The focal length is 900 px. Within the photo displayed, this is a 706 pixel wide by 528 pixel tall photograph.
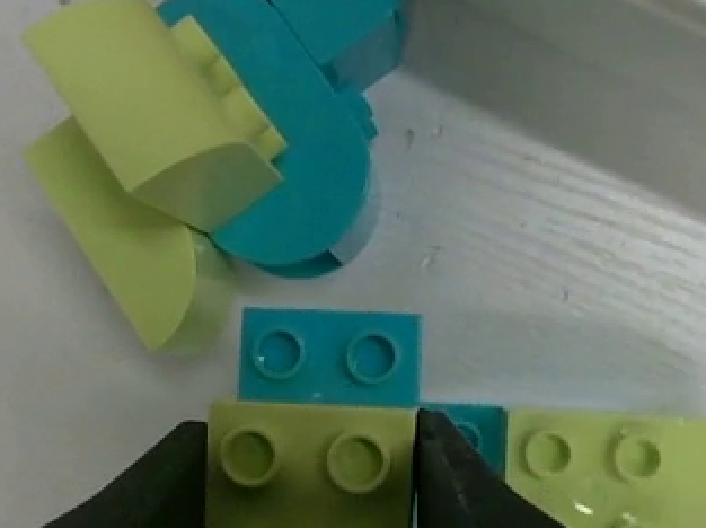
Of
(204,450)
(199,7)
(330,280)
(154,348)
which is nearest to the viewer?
(204,450)

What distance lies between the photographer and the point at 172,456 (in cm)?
11.9

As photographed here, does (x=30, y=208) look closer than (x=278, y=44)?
No

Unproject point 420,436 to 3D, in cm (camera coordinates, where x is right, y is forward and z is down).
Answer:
(1.0, 13.1, 2.6)

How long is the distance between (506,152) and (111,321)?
0.335 feet

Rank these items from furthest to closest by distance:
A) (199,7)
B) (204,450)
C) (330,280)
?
(330,280) → (199,7) → (204,450)

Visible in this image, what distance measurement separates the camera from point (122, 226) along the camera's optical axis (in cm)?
16.8

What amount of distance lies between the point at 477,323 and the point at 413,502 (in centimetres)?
7.7

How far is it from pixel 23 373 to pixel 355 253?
3.40 inches

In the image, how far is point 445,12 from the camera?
8.38 inches

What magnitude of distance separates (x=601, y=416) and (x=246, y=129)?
3.45 inches

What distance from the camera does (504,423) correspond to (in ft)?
0.578

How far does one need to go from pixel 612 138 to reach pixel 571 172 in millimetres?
12

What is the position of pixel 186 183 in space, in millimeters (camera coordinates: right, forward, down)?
(-28, 148, -13)

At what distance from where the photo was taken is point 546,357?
20.3cm

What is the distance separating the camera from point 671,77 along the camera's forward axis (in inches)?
7.43

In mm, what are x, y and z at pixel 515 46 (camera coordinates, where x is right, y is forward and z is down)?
(38, 211, -50)

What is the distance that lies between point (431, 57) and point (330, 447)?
0.372ft

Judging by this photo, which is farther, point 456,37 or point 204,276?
point 456,37

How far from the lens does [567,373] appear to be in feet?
0.664

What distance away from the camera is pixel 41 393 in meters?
0.214

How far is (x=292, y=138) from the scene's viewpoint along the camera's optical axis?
0.181 metres

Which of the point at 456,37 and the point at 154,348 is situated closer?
the point at 154,348
